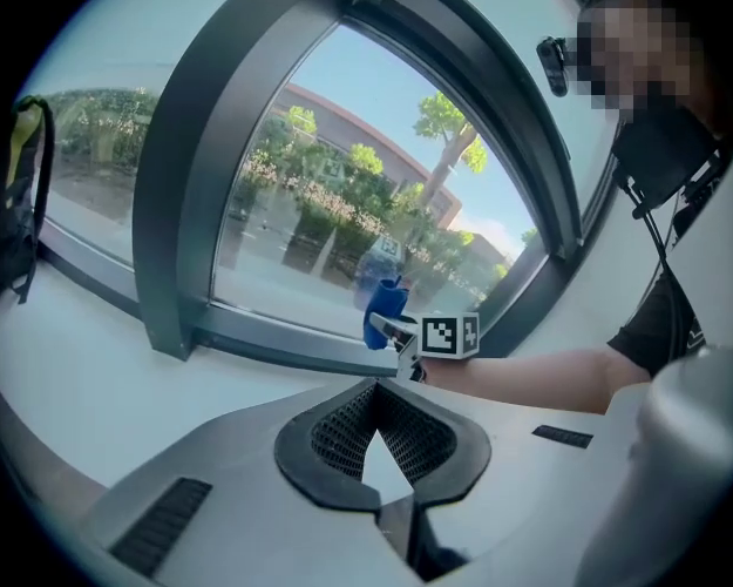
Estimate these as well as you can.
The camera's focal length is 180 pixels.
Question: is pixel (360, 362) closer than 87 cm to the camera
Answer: Yes

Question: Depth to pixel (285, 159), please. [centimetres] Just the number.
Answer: 24.4

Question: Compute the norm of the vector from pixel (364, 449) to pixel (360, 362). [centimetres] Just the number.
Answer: 33.7

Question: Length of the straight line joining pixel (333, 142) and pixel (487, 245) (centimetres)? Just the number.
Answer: 48.2

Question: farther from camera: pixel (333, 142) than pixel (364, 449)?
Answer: Yes

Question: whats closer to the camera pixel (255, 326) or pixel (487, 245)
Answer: pixel (255, 326)

